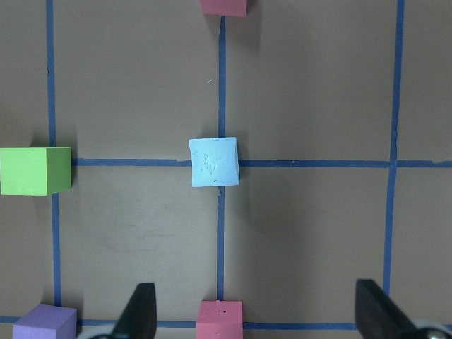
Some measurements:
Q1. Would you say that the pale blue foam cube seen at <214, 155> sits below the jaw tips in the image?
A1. no

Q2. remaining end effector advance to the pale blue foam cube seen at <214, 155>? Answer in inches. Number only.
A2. 9.8

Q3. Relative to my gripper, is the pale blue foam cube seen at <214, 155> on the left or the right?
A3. left

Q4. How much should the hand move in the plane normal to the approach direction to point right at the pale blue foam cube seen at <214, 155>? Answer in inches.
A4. 1.2 to the left, 1.9 up

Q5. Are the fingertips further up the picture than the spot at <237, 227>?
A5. no

